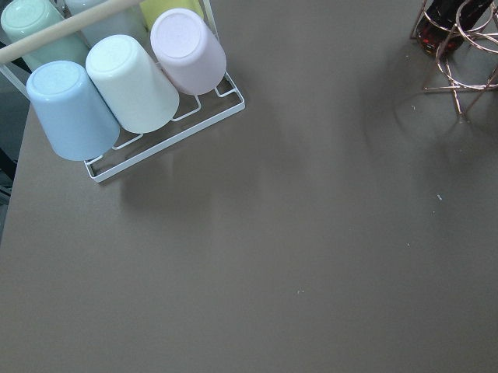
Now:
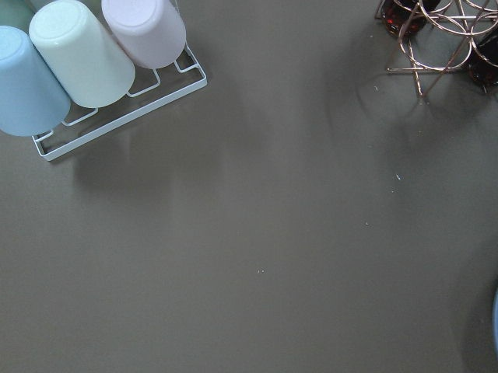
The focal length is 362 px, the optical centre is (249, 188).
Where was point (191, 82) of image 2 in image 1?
[229, 106]
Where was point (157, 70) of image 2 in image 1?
[199, 96]
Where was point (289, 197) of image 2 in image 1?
[326, 217]
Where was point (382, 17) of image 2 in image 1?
[418, 37]
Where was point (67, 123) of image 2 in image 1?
[115, 147]
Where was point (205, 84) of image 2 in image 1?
[243, 107]
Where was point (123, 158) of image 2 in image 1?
[166, 179]
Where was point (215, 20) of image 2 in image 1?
[253, 46]
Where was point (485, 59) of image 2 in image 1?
out of view
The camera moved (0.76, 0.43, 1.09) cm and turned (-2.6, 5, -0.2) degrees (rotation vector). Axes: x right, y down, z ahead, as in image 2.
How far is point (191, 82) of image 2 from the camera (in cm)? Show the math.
In image 1: (229, 106)
Lens distortion: small
Corrected for the turn = (229, 106) rotated by (2.6, -5, 0.2) degrees = (197, 88)
Parallax in x = 197 - 191 = 6 px, too small to triangulate
Depth by eye ≈ 48.8 cm
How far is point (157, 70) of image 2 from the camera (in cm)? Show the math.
In image 1: (199, 96)
Lens distortion: small
Corrected for the turn = (199, 96) rotated by (2.6, -5, 0.2) degrees = (166, 76)
Parallax in x = 166 - 157 = 9 px, too small to triangulate
Depth by eye ≈ 49.4 cm
